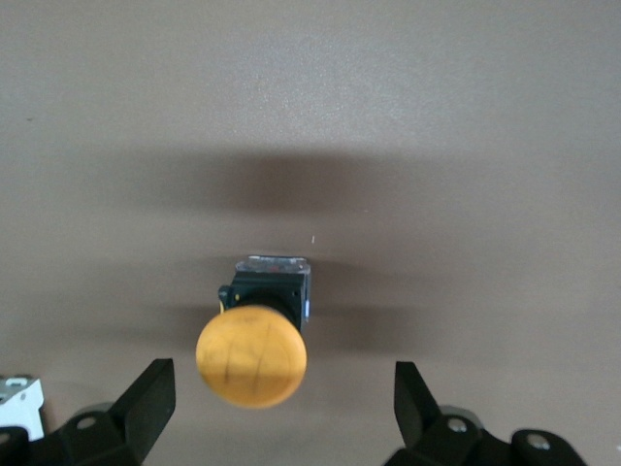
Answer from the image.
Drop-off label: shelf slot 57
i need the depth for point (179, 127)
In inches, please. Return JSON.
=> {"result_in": 7.1}
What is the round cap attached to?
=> A dark, boxy base
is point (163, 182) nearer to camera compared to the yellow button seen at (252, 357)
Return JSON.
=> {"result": false}
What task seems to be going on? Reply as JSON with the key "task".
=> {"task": "reaching for the yellow push button with the gripper"}
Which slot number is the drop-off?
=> The drop-off is shelf slot 57.
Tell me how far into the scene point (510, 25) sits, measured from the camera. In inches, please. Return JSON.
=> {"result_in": 6.7}
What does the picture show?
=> A yellow round-capped push button with a dark boxy base lies on a plain greyish surface, between two black gripper fingers.
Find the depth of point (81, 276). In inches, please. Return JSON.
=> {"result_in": 7.8}
